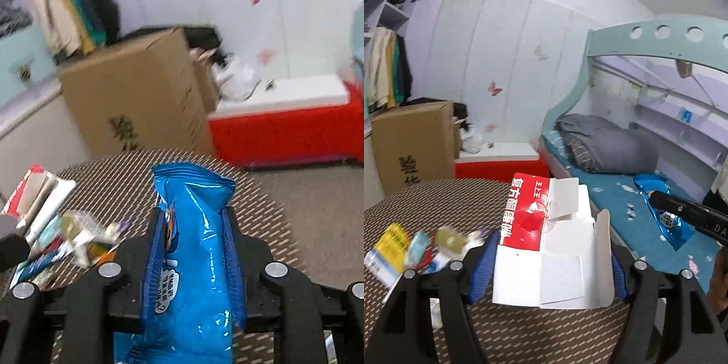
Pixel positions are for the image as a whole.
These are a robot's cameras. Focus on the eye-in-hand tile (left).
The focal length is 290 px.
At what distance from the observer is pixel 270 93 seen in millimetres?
1320

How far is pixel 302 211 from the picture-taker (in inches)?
46.92

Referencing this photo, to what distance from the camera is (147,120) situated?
1.017 m

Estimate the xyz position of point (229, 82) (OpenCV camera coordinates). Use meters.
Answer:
(0.230, -0.478, 1.306)

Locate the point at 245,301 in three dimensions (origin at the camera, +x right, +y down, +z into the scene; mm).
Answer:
(16, 33, 71)

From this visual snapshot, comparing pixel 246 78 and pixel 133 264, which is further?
pixel 246 78

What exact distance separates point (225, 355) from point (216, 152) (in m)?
1.337

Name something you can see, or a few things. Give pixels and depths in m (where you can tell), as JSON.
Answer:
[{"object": "box", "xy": [37, 197], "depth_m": 0.169}, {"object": "shiny blue snack wrapper", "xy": [191, 276], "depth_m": 0.100}, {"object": "table", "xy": [251, 229]}]

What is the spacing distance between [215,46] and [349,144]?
81.6cm

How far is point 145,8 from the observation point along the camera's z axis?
1.366 meters

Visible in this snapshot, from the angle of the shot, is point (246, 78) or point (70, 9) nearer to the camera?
point (70, 9)

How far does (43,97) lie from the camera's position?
0.996 meters

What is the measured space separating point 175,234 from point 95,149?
3.762 ft

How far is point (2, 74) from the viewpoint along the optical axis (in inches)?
34.36

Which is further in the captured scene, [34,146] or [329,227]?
[329,227]

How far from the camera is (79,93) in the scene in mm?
1014

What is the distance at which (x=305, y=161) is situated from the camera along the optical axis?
4.347 feet

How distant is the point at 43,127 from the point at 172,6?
943 mm
